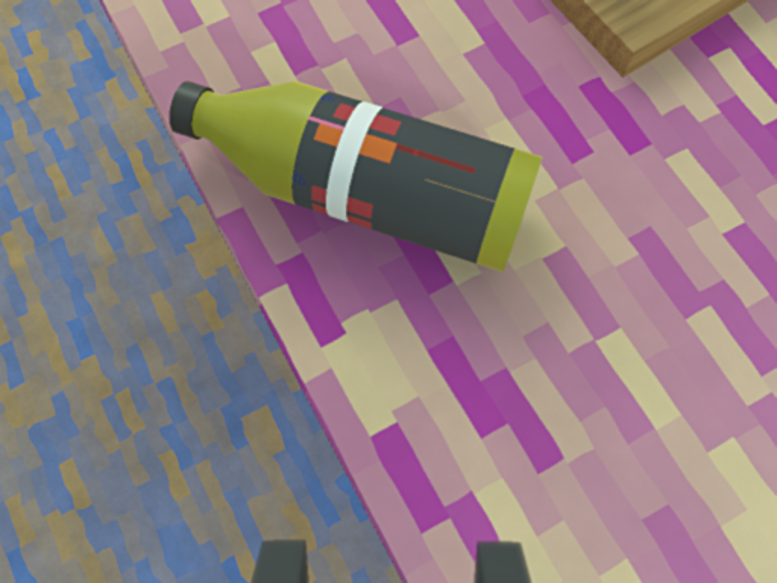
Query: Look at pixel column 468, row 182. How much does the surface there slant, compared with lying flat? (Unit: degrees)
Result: 15°
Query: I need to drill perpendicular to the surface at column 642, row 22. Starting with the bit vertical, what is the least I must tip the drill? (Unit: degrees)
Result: 0°
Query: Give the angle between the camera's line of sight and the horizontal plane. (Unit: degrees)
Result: 69°
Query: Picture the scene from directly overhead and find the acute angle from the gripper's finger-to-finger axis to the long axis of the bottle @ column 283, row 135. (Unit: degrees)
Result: 20°
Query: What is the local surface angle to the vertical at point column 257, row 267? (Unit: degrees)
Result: 90°
